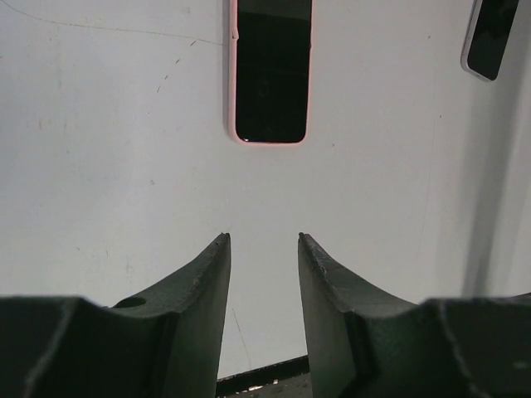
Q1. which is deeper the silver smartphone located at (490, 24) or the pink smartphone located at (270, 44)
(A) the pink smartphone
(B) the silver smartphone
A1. (B) the silver smartphone

